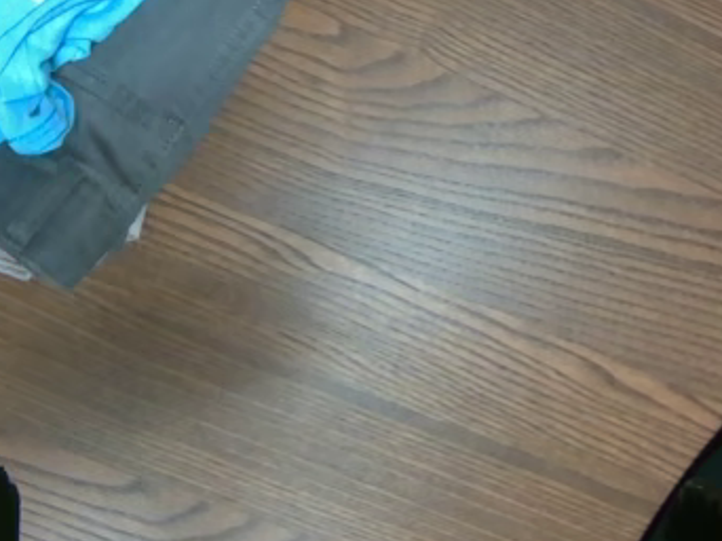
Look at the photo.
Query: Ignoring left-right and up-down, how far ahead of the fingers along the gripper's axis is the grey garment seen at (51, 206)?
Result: 8.3 inches more.
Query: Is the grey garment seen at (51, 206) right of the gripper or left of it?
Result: From what I can see, left.
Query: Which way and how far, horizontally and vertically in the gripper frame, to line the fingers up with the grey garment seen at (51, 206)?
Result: Move 5.1 inches to the left and 1.5 inches down.
